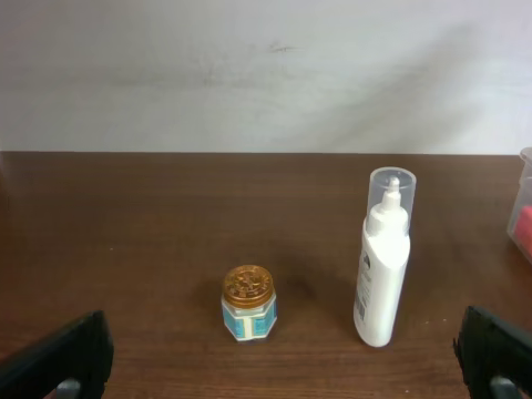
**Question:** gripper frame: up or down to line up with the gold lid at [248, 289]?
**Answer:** Move the gripper down.

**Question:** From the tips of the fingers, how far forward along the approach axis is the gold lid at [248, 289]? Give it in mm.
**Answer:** About 145 millimeters along the axis.

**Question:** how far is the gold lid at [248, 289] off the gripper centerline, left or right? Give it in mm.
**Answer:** 30 millimeters to the left or so.

